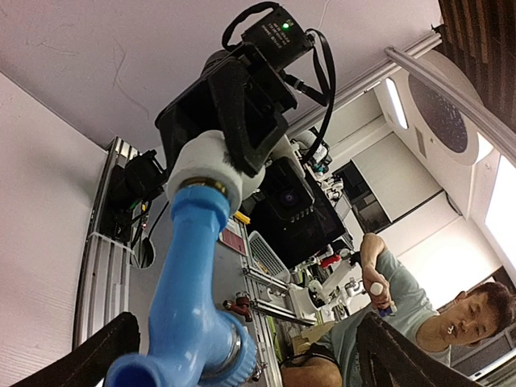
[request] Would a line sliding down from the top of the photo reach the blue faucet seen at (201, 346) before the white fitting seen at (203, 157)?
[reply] No
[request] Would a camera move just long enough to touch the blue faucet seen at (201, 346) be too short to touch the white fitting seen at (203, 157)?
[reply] Yes
